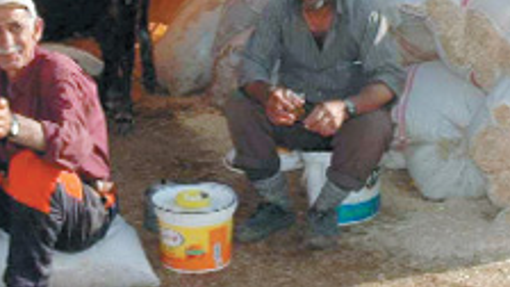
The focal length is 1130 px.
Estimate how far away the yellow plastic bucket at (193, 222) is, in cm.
396.3
